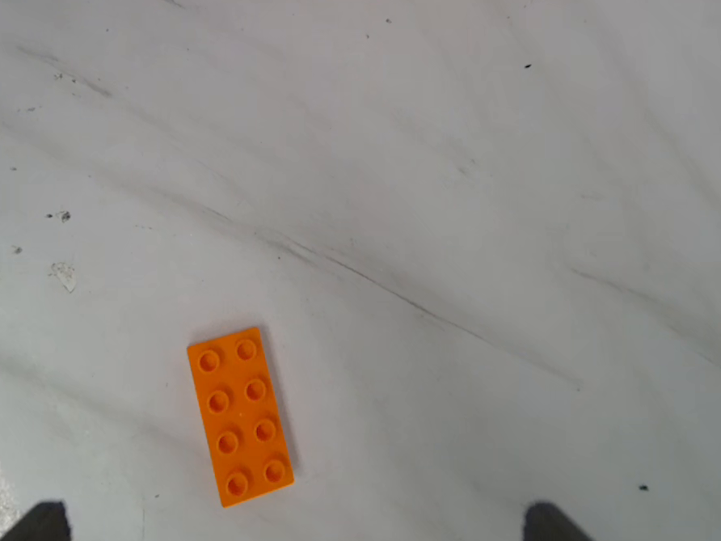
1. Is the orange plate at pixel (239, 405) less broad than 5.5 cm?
Yes.
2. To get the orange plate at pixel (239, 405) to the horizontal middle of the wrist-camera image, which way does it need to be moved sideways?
Right.
